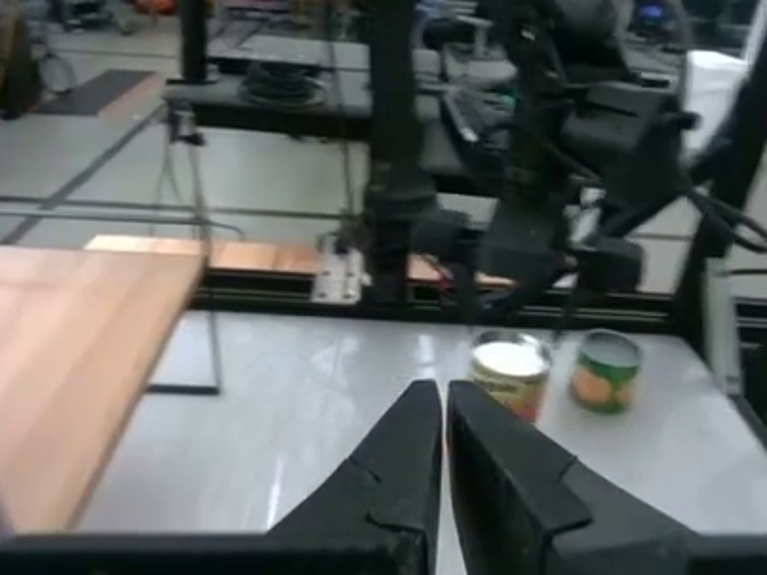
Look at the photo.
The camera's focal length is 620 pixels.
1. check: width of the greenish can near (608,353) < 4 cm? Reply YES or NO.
NO
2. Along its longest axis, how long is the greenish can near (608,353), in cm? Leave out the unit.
8.2
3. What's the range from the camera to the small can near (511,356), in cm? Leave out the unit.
51.4
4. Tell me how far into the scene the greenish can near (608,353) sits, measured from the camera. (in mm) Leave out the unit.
597
